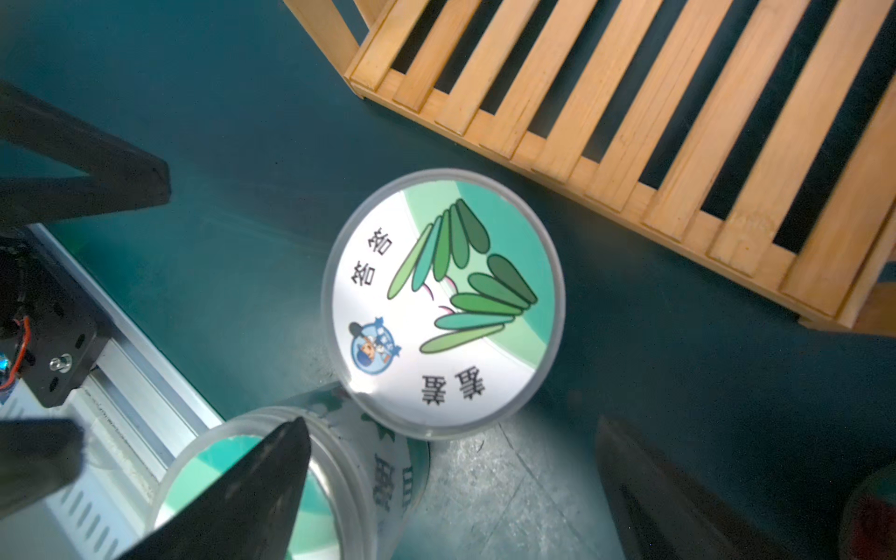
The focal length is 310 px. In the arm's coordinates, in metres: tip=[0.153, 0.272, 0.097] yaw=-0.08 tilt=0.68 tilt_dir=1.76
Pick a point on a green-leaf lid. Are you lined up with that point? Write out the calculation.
Green-leaf lid: pixel (444, 301)
Where the gripper would land if lowered vertically: (453, 437)
Gap right in the picture ≈ -0.002 m
Gap up in the picture ≈ 0.040 m
Picture right, in the arm's axes = (cos(yaw), sin(yaw)) = (cos(-0.08), sin(-0.08)) = (0.997, -0.080)
Picture up, in the arm's axes = (-sin(yaw), cos(yaw)) = (0.080, 0.997)
Move = gap right × picture right + gap up × picture up = -0.002 × (0.997, -0.080) + 0.040 × (0.080, 0.997) = (0.001, 0.040) m
New position = tip + move = (0.153, 0.272) + (0.001, 0.040) = (0.154, 0.312) m
Length of the move = √(0.001² + 0.040²) = 0.040 m
Lined up (within 0.02 m)? 0.040 ≥ 0.02, so no
